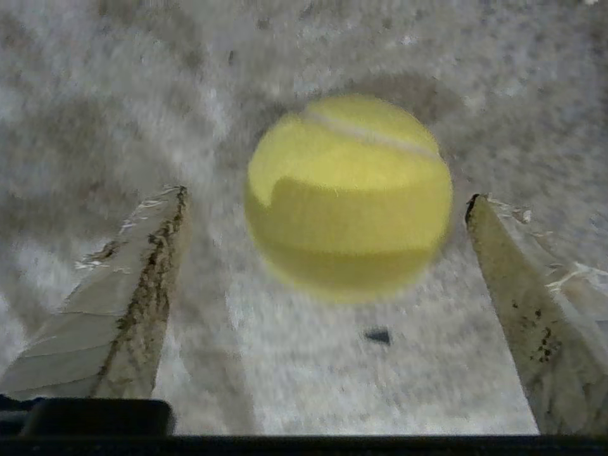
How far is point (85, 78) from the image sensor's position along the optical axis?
0.475 feet

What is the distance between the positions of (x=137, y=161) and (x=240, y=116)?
0.153ft

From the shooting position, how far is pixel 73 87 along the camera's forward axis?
14.6 centimetres

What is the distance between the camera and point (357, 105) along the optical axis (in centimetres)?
11.7

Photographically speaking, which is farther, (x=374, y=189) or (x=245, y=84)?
(x=245, y=84)

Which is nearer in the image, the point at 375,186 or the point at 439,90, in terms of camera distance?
the point at 375,186

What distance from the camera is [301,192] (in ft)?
0.375

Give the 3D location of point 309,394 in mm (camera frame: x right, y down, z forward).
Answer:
(3, 101, 246)

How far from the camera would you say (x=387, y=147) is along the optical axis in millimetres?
112

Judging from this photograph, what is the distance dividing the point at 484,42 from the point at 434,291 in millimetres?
114

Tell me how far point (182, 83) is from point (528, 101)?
5.02 inches

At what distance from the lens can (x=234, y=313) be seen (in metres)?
0.209

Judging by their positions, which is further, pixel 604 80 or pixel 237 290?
pixel 237 290

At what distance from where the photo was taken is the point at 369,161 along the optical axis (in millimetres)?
111

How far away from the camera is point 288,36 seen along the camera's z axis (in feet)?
0.456

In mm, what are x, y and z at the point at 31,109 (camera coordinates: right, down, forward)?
(-102, -44, 150)

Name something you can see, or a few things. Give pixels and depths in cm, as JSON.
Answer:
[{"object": "tennis ball", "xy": [348, 192], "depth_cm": 11.2}, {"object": "carpet", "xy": [47, 94], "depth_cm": 14.7}]

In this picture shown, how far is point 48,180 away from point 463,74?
16.7 centimetres
